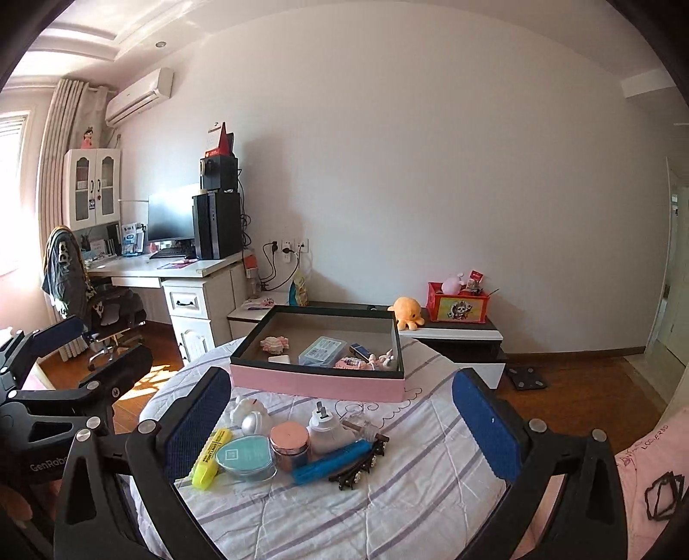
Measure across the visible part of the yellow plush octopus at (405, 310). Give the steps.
True size ~ 18.4 cm
Edge pixels: (398, 297), (415, 329)
Size in pixels = sqrt((415 - 398)**2 + (329 - 297)**2) = 36 px
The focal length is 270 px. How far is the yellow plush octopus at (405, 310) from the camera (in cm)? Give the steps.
Distance = focal length * true size / size in pixels = 270 * 18.4 / 36 = 138.0 cm
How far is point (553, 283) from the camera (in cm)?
139.5
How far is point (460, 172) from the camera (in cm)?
131.7
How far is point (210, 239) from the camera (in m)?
1.31
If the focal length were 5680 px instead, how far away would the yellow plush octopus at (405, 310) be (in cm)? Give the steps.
Distance = focal length * true size / size in pixels = 5680 * 18.4 / 36 = 2903.1 cm
